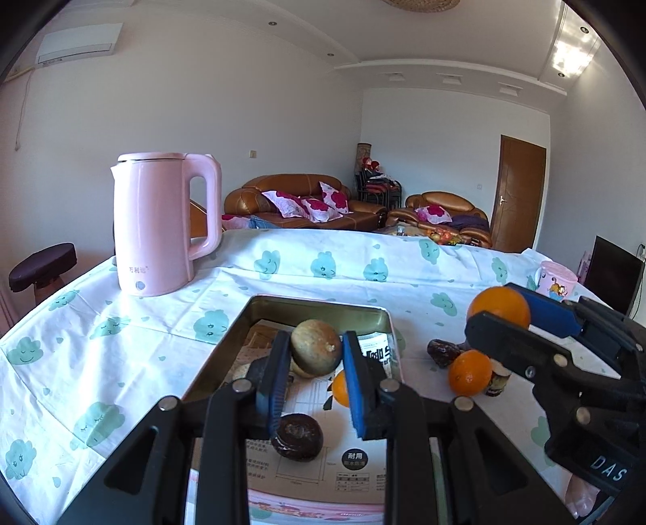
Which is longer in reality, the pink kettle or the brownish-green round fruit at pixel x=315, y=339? The pink kettle
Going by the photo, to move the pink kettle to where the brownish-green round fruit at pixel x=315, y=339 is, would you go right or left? Right
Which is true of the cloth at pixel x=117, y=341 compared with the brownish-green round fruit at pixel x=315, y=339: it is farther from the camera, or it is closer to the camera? Farther
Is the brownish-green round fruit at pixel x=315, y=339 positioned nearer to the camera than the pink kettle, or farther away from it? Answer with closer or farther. Closer
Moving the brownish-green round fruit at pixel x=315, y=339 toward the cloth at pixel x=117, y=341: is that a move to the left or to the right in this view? Left
